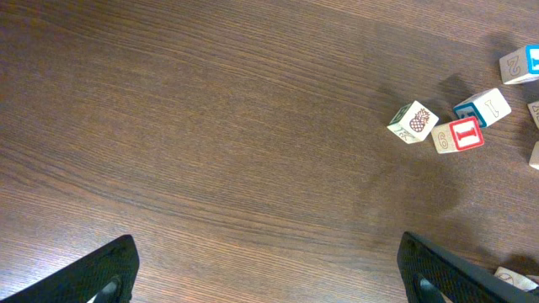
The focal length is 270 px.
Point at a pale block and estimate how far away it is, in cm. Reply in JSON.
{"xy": [485, 106], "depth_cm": 27.6}
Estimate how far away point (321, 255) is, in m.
0.29
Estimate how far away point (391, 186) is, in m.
0.30
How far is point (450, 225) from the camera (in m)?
0.29
